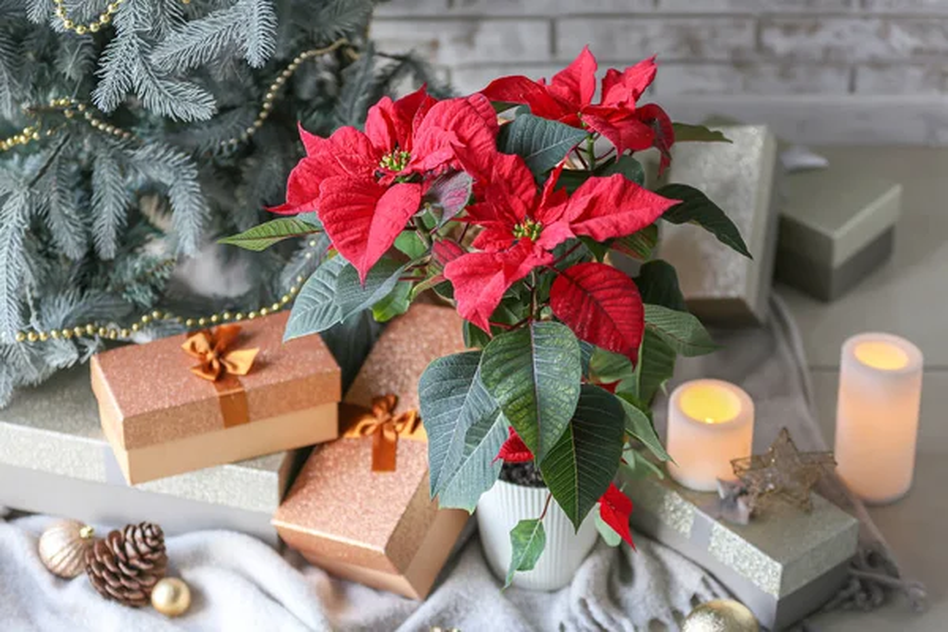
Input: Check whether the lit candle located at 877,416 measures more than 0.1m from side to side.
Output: no
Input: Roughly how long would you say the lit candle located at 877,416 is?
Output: approx. 0.14m
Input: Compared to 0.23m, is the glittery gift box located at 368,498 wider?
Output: no
